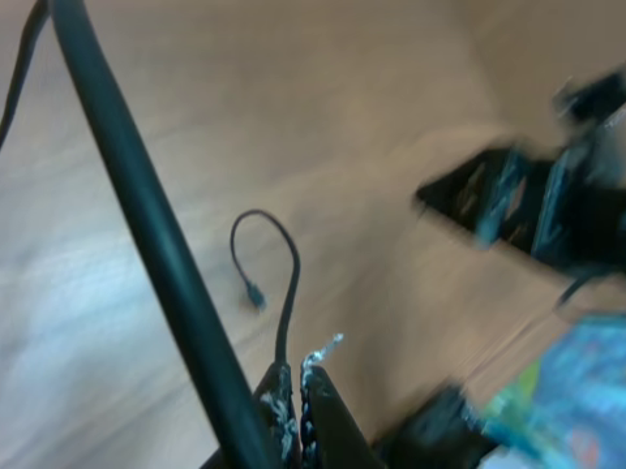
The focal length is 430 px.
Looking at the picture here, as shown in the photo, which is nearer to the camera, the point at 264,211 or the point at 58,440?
the point at 58,440

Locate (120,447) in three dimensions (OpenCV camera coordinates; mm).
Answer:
(-197, 218, 425)

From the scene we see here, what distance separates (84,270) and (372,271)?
377mm

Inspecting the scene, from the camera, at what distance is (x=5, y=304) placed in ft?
1.348

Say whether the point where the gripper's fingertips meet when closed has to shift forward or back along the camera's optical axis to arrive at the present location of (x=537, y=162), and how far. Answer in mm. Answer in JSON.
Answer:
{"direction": "forward", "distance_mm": 175}

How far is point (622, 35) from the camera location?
2.224ft

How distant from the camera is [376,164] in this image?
681mm

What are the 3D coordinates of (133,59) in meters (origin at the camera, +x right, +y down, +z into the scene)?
(-0.231, -0.227, 0.539)

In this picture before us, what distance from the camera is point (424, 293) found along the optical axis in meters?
0.658

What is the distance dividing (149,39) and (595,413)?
1.132 m

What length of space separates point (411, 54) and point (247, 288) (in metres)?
0.551

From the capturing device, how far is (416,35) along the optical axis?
813mm

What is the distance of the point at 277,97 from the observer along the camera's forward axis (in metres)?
0.626

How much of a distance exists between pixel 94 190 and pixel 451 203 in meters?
0.390

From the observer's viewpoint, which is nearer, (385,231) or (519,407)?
(385,231)

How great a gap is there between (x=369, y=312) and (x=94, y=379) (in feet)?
1.164

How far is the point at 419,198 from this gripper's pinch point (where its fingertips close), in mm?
258

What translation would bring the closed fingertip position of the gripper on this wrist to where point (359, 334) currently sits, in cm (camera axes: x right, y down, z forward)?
(6.7, 10.4, 49.2)

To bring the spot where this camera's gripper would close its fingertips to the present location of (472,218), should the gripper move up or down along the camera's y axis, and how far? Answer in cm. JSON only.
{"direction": "up", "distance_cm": 4.4}

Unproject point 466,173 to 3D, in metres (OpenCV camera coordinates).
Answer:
(0.106, -0.042, 0.294)

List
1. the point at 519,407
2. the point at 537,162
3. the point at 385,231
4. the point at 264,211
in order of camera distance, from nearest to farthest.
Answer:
1. the point at 537,162
2. the point at 264,211
3. the point at 385,231
4. the point at 519,407

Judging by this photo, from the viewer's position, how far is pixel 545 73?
0.783 metres

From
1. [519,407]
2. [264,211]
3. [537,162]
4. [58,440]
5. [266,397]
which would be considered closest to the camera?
[266,397]

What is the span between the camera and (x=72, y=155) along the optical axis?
1.559 feet

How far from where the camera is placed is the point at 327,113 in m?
0.663

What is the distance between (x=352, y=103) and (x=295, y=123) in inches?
4.75

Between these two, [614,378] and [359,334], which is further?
[614,378]
